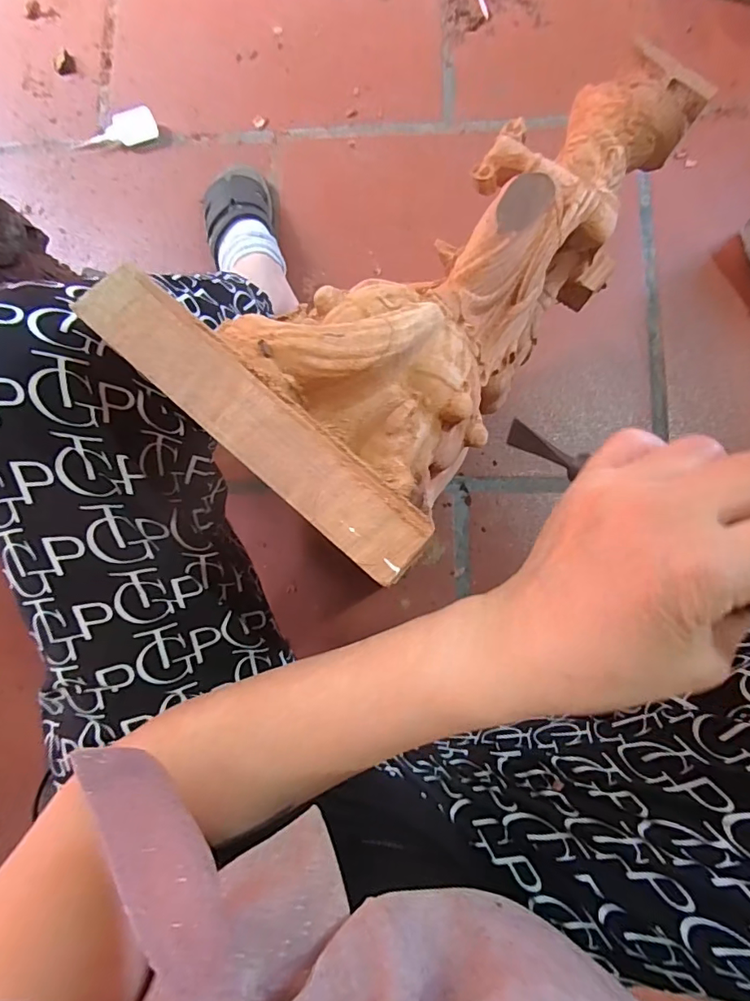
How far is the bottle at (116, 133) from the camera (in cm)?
72.9
